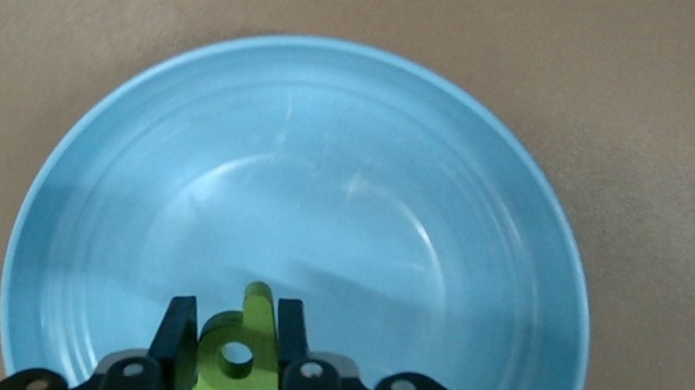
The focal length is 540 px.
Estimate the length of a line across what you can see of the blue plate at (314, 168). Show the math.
Real size ≈ 18.3 cm
Edge pixels: (32, 185), (581, 270)
Apparent size = √((581 − 32)² + (270 − 185)²) = 556 px
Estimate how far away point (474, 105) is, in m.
0.170
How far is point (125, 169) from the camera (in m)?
0.194
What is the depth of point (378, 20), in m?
0.197
